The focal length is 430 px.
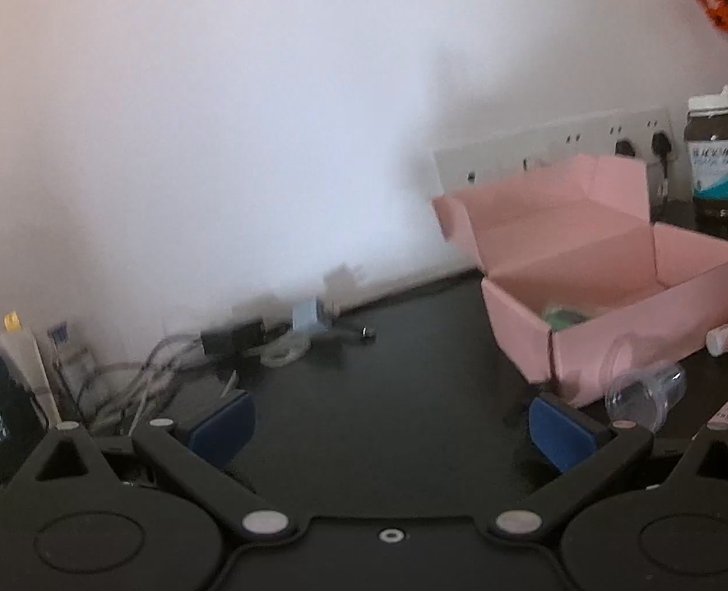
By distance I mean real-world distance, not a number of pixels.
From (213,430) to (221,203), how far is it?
0.471 m

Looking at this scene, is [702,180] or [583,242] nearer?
[583,242]

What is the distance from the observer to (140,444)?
0.273 feet

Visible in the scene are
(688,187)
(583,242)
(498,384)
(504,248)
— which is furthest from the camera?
(688,187)

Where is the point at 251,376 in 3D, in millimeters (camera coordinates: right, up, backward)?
(-116, -83, -429)

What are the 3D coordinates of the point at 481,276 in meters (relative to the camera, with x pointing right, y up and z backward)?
(0.142, 0.023, -0.507)

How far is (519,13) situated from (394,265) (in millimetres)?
414

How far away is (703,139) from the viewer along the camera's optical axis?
39.3 cm

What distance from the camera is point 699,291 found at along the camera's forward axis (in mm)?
210

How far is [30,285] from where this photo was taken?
1.702 feet

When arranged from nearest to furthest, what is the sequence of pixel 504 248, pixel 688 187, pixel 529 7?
pixel 504 248 < pixel 529 7 < pixel 688 187

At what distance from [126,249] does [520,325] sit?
510 millimetres

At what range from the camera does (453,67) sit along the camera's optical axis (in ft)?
1.673

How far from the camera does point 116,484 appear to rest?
0.065m

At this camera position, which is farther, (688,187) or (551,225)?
(688,187)

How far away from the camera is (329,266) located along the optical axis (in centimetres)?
56.1

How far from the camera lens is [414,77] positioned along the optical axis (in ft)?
1.673

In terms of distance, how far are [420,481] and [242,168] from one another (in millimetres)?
440

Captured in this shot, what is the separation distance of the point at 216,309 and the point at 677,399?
529 mm

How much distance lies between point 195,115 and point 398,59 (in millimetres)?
274

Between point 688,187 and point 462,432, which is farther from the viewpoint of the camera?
point 688,187

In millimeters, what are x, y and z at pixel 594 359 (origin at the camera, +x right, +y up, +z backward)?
(130, -37, -218)

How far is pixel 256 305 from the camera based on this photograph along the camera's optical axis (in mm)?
565
